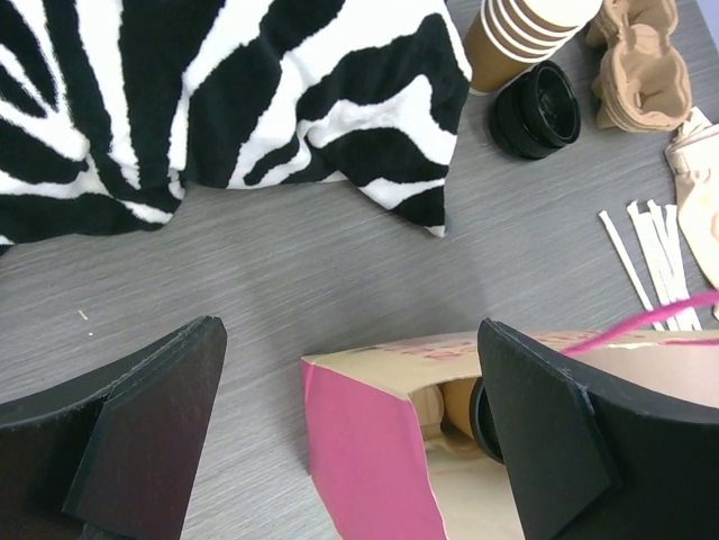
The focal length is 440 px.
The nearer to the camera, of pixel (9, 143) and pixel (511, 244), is pixel (9, 143).
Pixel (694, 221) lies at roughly 55.0 centimeters from the camera.
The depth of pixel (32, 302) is 36.9 centimeters.
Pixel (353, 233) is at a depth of 44.7 centimeters.
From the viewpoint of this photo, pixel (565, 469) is 8.8 centimeters away.
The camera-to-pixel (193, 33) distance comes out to 26.8 centimeters.
